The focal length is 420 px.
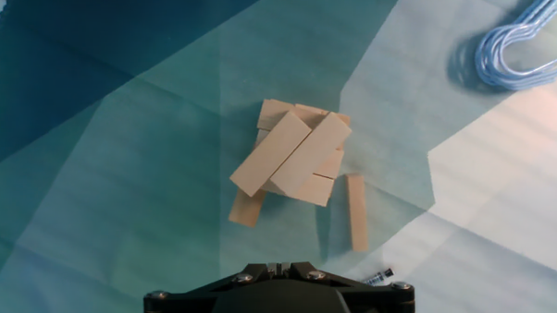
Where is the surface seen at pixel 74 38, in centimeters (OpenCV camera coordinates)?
(-20.3, -11.8, 42.2)

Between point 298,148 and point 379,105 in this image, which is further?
point 379,105

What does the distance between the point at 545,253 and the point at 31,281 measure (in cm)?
55.1

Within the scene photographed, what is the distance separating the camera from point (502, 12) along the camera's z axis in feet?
1.340

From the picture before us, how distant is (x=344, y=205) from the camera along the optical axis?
0.436 meters

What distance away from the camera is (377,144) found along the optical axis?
0.428m

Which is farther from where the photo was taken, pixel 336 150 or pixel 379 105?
pixel 379 105

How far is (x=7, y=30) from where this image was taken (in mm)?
422

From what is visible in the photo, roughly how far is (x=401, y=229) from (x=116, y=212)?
0.301 meters

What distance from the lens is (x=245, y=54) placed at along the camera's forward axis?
420 millimetres

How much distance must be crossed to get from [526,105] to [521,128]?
0.023m

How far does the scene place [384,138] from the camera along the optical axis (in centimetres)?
42.7

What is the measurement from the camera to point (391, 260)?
442 mm

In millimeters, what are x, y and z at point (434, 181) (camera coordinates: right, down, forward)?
(161, 26, 431)

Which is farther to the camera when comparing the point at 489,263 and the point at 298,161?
the point at 489,263

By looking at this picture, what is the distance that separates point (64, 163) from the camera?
438mm

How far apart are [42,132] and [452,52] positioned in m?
0.423

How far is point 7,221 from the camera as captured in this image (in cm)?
44.7

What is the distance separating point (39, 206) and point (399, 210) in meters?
0.379

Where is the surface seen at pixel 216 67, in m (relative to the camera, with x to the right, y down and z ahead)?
(-0.063, -0.089, 0.422)

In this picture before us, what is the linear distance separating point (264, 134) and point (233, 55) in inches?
4.30
